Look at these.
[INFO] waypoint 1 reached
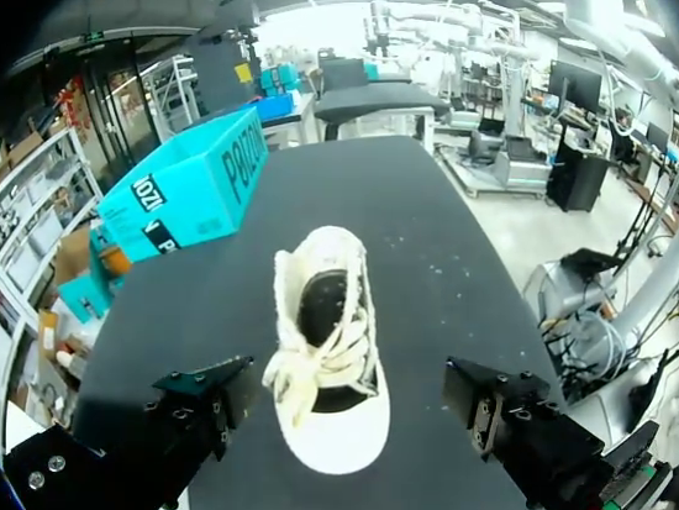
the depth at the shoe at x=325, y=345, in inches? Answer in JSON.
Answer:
{"value_in": 6.9}
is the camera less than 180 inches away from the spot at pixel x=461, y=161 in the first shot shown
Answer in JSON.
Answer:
{"value": true}
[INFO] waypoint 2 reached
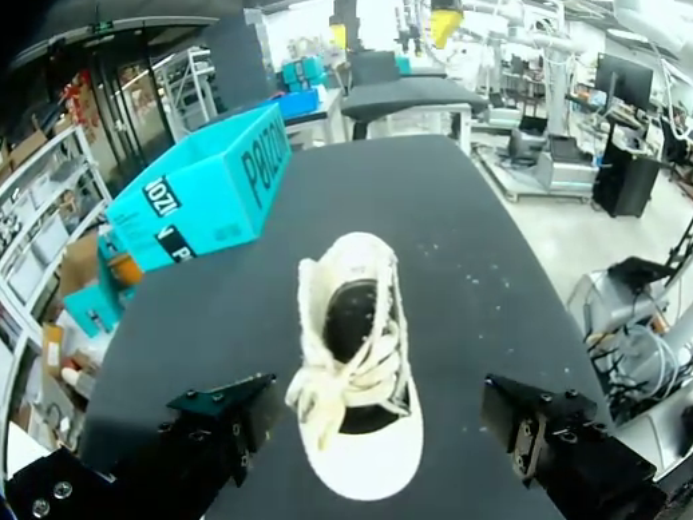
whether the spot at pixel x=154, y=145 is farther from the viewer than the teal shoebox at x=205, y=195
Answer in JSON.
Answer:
{"value": true}
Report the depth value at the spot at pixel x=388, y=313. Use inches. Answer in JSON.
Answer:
{"value_in": 7.4}
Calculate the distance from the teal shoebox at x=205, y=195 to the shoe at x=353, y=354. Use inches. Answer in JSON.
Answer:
{"value_in": 13.3}
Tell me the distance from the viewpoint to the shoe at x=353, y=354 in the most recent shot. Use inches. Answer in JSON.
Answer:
{"value_in": 7.3}
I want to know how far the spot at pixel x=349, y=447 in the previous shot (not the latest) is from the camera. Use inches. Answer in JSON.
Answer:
{"value_in": 5.5}
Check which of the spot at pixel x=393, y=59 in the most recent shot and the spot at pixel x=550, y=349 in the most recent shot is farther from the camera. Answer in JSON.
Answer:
{"value": "spot at pixel x=393, y=59 in the most recent shot"}
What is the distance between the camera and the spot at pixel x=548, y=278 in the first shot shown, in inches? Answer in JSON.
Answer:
{"value_in": 30.0}
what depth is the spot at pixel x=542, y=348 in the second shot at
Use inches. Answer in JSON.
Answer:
{"value_in": 8.8}
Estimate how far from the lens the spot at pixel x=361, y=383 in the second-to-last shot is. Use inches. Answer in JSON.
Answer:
{"value_in": 6.7}
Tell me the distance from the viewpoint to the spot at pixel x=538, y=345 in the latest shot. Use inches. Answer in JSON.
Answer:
{"value_in": 8.9}
